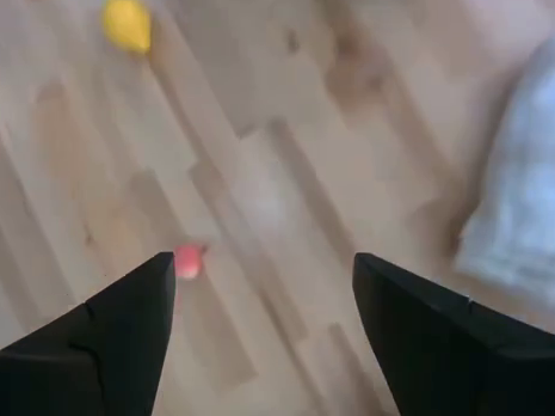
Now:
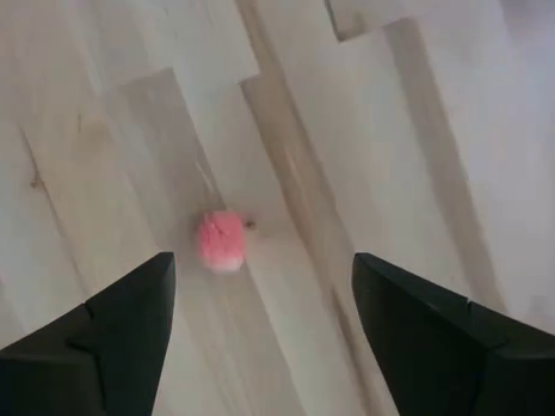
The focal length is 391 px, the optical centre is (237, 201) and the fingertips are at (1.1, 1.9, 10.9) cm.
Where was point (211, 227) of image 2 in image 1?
[182, 254]
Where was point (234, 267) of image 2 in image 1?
[194, 274]
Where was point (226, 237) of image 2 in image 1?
[188, 257]
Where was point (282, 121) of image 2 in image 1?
[213, 187]
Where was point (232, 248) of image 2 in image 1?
[191, 263]
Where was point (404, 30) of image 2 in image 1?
[277, 127]
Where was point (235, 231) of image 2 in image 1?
[195, 254]
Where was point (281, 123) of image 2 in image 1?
[212, 188]
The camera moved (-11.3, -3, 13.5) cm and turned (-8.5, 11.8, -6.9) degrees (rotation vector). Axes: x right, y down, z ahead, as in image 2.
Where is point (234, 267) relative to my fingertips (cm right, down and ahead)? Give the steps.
Match in image 1: (194, 274)
Lens distortion: small
Without the rotation = (194, 274) rotated by (8.5, -11.8, 6.9) degrees = (105, 206)
Disparity in x = 105 - 234 = -129 px
Pixels from centre = 105 - 237 = -132 px
Depth = (focal length × move right - pixels from centre × move ahead) / disparity = (391 × (-11.3) - (-132) × 13.5) / (-129) = (-4418.3 - (-1782)) / (-129) = -2636.3 / (-129) = 20.4 cm
Right of the camera = (x - centre x) × depth / focal length = (234 - 237) × 20.4 / 391 = -0.2 cm
Down from the camera = (y - centre y) × depth / focal length = (267 - 201) × 20.4 / 391 = 3.4 cm
From the fingertips = (right, down, depth) - fingertips = (-0.2, 3.4, 20.4) - (1.1, 1.9, 10.9) = (-1.3, 1.5, 9.5) cm
Between the fingers? no
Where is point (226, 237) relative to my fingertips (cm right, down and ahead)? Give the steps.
Match in image 1: (188, 257)
Lens distortion: small
Without the rotation = (188, 257) rotated by (8.5, -11.8, 6.9) degrees = (101, 188)
Disparity in x = 101 - 226 = -125 px
Pixels from centre = 101 - 237 = -136 px
Depth = (focal length × move right - pixels from centre × move ahead) / disparity = (391 × (-11.3) - (-136) × 13.5) / (-125) = (-4418.3 - (-1836)) / (-125) = -2582.3 / (-125) = 20.7 cm
Right of the camera = (x - centre x) × depth / focal length = (226 - 237) × 20.7 / 391 = -0.6 cm
Down from the camera = (y - centre y) × depth / focal length = (237 - 201) × 20.7 / 391 = 1.9 cm
From the fingertips = (right, down, depth) - fingertips = (-0.6, 1.9, 20.7) - (1.1, 1.9, 10.9) = (-1.7, 0.0, 9.8) cm
Between the fingers? no
